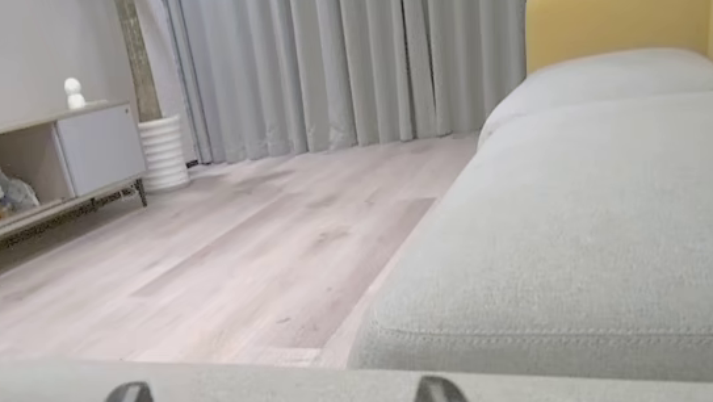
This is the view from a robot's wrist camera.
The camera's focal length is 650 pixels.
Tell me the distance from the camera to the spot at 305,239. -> About 2.15 m.
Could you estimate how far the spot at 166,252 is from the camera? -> Roughly 2.25 m from the viewpoint.
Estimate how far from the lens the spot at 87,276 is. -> It's about 2.10 m away.
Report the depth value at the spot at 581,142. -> 1.02 m from the camera.
